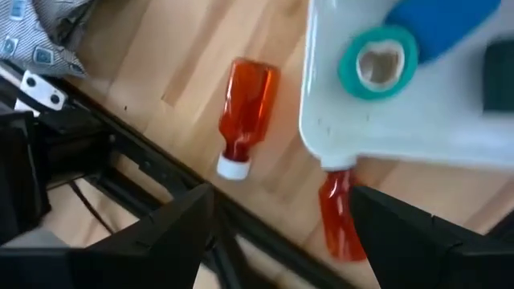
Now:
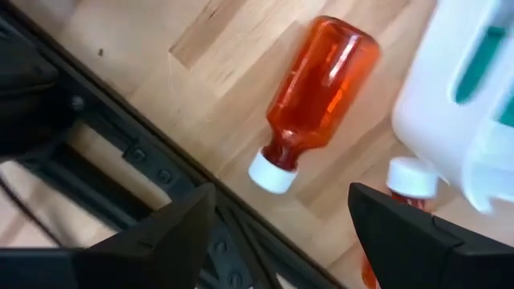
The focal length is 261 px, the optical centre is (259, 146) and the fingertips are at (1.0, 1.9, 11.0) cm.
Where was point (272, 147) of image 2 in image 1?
[227, 148]
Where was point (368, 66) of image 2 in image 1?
[275, 84]
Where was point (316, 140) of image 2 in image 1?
[255, 137]
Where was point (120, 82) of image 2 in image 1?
[137, 123]
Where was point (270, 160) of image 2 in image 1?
[228, 157]
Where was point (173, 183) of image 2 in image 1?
[170, 181]
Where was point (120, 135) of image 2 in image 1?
[139, 156]
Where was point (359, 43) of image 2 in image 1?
[265, 71]
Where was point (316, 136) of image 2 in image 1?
[254, 134]
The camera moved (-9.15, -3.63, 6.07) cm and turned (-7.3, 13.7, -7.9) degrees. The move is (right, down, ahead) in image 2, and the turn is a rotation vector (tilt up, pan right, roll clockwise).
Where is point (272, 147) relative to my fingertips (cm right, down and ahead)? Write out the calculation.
In image 1: (227, 148)
Lens distortion: small
Without the rotation = (227, 148) rotated by (7.3, -13.7, 7.9) degrees = (162, 104)
Shift in x = 162 - 272 = -110 px
Pixels from centre = 162 - 259 = -97 px
Depth = (focal length × move right - pixels from centre × move ahead) / shift = (261 × (-9.15) - (-97) × 6.07) / (-110) = (-2388.15 - (-588.79)) / (-110) = -1799.36 / (-110) = 16.4 cm
Right of the camera = (x - centre x) × depth / focal length = (272 - 259) × 16.4 / 261 = 0.8 cm
Down from the camera = (y - centre y) × depth / focal length = (147 - 146) × 16.4 / 261 = 0.1 cm
From the fingertips = (right, down, depth) - fingertips = (0.8, 0.1, 16.4) - (1.0, 1.9, 11.0) = (-0.2, -1.8, 5.4) cm
Would closing now pinch that exact spot? no
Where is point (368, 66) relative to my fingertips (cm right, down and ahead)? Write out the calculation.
In image 1: (275, 84)
Lens distortion: small
Without the rotation = (275, 84) rotated by (7.3, -13.7, 7.9) degrees = (223, 45)
Shift in x = 223 - 368 = -145 px
Pixels from centre = 223 - 259 = -36 px
Depth = (focal length × move right - pixels from centre × move ahead) / shift = (261 × (-9.15) - (-36) × 6.07) / (-145) = (-2388.15 - (-218.52)) / (-145) = -2169.63 / (-145) = 15.0 cm
Right of the camera = (x - centre x) × depth / focal length = (368 - 259) × 15.0 / 261 = 6.3 cm
Down from the camera = (y - centre y) × depth / focal length = (66 - 146) × 15.0 / 261 = -4.6 cm
From the fingertips = (right, down, depth) - fingertips = (6.3, -4.6, 15.0) - (1.0, 1.9, 11.0) = (5.3, -6.5, 4.0) cm
Would closing now pinch that exact spot? no
